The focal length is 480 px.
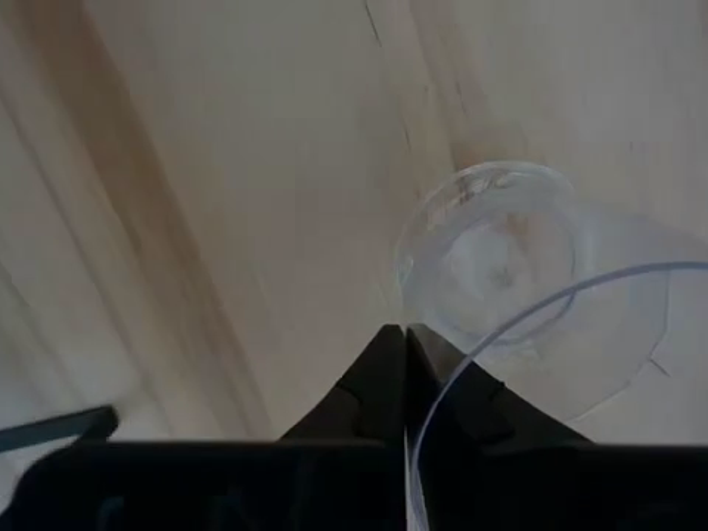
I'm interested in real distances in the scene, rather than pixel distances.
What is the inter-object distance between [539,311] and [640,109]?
0.083 m

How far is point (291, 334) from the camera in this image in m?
0.206

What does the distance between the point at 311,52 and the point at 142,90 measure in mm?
67

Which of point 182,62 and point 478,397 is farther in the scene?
point 182,62

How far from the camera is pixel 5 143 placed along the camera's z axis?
19.6 cm

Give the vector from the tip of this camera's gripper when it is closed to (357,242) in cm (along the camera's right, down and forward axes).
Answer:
(-1.2, -2.9, 8.4)

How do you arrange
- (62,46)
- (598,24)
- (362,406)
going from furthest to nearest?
1. (62,46)
2. (598,24)
3. (362,406)

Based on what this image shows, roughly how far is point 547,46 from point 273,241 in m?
0.125

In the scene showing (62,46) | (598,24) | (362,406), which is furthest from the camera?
(62,46)

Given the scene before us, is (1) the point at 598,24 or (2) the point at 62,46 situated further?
(2) the point at 62,46

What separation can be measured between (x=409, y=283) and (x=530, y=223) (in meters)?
0.052

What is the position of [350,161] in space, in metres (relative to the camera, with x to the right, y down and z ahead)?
(-0.001, -0.040, 0.185)

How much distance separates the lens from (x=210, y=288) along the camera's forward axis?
205 millimetres

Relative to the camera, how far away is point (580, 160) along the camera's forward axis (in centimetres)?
17.6

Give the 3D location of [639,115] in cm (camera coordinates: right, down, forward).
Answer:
(10.4, -5.4, 17.0)

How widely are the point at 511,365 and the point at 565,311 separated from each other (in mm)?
31

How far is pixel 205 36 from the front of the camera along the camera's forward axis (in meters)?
0.178

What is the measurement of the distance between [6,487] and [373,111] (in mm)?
260

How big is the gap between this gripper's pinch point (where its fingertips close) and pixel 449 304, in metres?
0.084

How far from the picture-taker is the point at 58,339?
0.219m

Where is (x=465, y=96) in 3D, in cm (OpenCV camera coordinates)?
(4.1, -6.2, 17.4)

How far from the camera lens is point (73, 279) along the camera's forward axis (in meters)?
0.210

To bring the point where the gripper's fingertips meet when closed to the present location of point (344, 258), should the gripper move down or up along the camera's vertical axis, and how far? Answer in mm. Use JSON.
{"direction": "up", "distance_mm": 23}

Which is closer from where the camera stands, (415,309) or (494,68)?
(494,68)

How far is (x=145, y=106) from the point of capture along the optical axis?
0.187 metres

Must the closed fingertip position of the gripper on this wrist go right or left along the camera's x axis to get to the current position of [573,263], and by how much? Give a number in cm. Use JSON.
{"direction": "right", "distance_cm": 7.2}

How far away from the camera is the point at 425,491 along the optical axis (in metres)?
0.084
